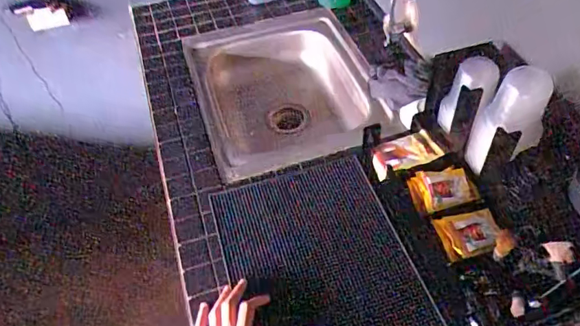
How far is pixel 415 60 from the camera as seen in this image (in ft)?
3.21

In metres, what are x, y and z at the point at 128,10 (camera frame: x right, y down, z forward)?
(-0.406, -0.383, 1.206)

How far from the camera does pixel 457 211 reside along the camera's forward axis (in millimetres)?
720

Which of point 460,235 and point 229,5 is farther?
point 229,5

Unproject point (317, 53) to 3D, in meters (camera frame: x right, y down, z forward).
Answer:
(0.068, -0.265, 1.144)

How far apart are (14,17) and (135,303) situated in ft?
2.68

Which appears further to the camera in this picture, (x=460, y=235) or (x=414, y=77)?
(x=414, y=77)

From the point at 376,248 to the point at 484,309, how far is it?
18.0 cm

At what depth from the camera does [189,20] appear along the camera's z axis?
1.29m

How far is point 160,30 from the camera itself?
1.28 m

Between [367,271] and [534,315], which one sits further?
[367,271]

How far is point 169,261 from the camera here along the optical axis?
2.581 feet

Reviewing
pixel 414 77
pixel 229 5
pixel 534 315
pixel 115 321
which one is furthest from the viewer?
pixel 229 5

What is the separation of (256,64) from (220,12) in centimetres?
16.7

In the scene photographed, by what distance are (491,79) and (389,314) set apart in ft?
1.25

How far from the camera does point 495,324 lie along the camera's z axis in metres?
0.61

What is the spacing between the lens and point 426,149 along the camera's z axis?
0.83 meters

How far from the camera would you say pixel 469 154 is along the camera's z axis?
0.74 m

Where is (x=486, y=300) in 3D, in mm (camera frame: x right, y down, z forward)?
(264, 184, 623)

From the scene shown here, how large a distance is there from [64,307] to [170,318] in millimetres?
165

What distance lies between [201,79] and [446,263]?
66.7 cm

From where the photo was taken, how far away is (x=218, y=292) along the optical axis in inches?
29.26

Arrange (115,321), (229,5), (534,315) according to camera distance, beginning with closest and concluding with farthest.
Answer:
(534,315) → (115,321) → (229,5)
